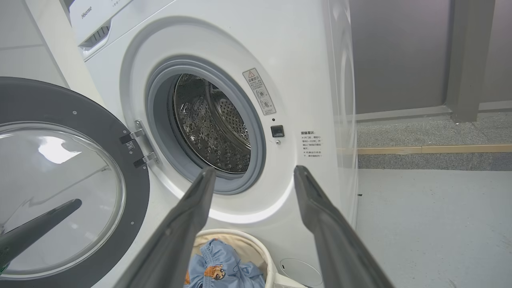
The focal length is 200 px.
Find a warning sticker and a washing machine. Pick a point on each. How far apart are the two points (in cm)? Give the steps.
Warning sticker: at (251, 75), depth: about 33.5 cm
Washing machine: at (223, 74), depth: about 36.1 cm
Gap in the image plane: about 5.3 cm
Depth gap = 36.1 - 33.5 = 2.6 cm
Total distance = sqrt(gap in the image plane^2 + depth gap^2) = sqrt(5.3^2 + 2.6^2) = 5.9 cm
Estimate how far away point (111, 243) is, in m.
0.474
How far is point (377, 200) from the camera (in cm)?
75.9
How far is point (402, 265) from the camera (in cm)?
52.5
